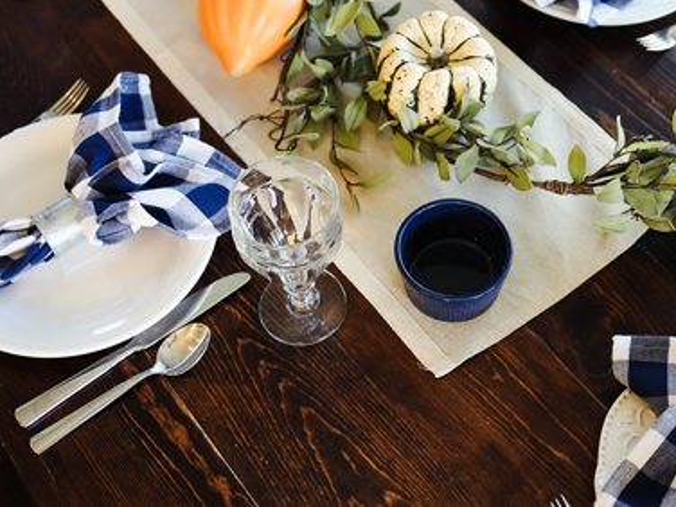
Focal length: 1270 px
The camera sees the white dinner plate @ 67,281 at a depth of 1075 mm.
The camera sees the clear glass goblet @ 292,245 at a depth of 976 mm.
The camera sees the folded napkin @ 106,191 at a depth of 1086 mm.
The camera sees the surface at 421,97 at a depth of 1128 mm.
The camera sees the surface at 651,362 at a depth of 1007 mm.
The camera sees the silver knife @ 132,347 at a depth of 1040 mm.
